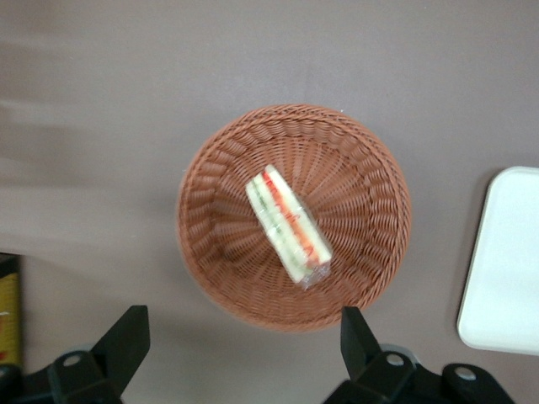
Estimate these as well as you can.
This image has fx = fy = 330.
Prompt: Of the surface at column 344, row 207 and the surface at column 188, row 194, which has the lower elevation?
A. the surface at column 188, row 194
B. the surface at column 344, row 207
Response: B

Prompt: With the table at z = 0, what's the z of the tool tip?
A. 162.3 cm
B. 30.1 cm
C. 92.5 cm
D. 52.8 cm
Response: B

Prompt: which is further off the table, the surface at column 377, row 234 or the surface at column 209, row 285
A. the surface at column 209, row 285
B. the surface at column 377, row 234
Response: A

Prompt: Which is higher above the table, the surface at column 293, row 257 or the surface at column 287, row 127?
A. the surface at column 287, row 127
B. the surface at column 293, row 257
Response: B

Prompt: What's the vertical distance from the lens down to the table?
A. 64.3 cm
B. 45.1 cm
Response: B

